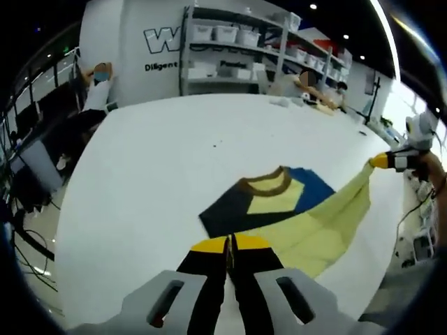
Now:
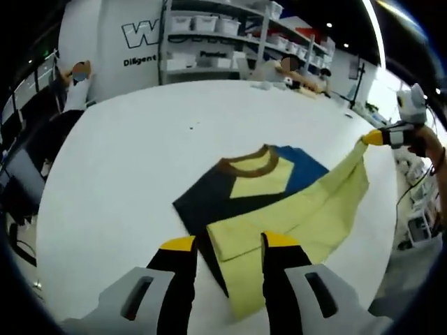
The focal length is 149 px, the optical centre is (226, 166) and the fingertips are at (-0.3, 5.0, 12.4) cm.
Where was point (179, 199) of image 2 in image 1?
[204, 212]
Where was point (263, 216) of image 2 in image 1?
[273, 230]
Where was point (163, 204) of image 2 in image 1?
[186, 216]
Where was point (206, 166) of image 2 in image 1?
[227, 184]
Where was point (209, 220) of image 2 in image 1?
[229, 231]
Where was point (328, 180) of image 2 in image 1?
[334, 200]
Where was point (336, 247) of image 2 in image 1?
[334, 262]
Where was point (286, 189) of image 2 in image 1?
[295, 208]
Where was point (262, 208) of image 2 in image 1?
[274, 224]
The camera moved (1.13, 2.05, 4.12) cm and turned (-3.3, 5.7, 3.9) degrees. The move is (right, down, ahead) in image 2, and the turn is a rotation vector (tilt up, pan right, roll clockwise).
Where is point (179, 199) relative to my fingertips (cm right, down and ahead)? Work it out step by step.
In image 1: (204, 212)
Lens distortion: too large to triangulate
Estimated depth ≈ 21.3 cm
Right of the camera ≈ -7.1 cm
Down from the camera ≈ 5.0 cm
Offset = (right, down, depth) - fingertips = (-7.1, 5.0, 21.3) - (-0.3, 5.0, 12.4) = (-6.8, 0.0, 8.9) cm
Between the fingers? no
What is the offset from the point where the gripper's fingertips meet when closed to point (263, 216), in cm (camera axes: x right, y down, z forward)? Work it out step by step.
In image 1: (273, 230)
Lens distortion: small
Corrected for the turn = (273, 230) rotated by (3.3, -5.7, -3.9) degrees = (260, 216)
Parallax in x = 260 - 263 = -3 px, too small to triangulate
Estimated depth ≈ 20.5 cm
Right of the camera ≈ 5.4 cm
Down from the camera ≈ 7.2 cm
Offset = (right, down, depth) - fingertips = (5.4, 7.2, 20.5) - (-0.3, 5.0, 12.4) = (5.7, 2.2, 8.1) cm
Between the fingers? no
